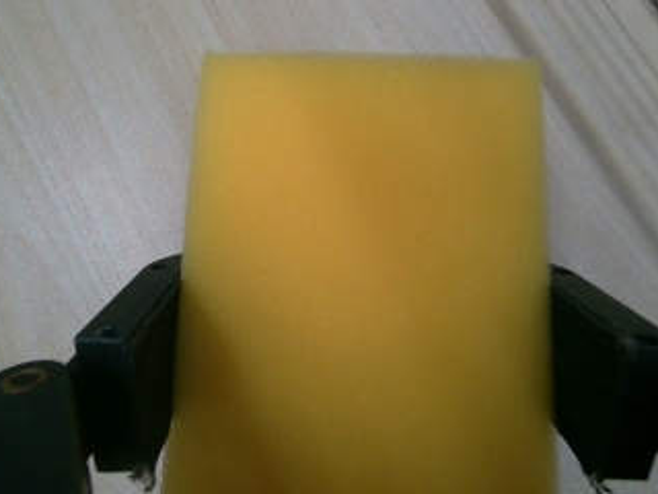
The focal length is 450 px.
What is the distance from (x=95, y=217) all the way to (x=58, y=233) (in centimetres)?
1.1

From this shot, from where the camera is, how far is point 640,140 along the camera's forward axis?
0.399 feet

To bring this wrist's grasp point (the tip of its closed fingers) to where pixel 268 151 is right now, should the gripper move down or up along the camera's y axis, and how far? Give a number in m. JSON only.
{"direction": "up", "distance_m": 0.027}

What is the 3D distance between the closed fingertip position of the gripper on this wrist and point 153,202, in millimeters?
56

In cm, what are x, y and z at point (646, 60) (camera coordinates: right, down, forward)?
(8.6, -5.1, 12.5)

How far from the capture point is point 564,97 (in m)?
0.123

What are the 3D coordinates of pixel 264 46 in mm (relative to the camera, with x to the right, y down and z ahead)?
(-19, -57, 126)

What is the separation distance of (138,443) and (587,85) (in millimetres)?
136

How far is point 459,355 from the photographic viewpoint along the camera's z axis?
8.1 cm

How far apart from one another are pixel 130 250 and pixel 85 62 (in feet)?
0.189

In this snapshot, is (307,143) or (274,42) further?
(274,42)

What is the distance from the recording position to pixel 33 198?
0.119 m

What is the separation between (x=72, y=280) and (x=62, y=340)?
1.6cm

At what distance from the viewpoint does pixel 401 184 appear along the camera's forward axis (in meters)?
0.085

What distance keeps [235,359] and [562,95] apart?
110 mm

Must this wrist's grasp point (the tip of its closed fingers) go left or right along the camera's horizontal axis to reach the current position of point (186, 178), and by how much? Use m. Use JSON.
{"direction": "left", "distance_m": 0.042}

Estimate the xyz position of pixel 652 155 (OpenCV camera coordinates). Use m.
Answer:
(0.085, -0.024, 0.121)

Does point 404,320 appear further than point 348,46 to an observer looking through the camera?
No

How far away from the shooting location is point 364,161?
0.085m

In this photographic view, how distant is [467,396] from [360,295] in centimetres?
2.6

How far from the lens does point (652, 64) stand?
125 mm

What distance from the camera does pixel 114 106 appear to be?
0.123 metres

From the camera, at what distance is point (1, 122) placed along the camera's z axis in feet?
0.402

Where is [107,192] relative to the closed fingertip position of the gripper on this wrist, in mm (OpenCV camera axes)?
(-64, -24, 7)
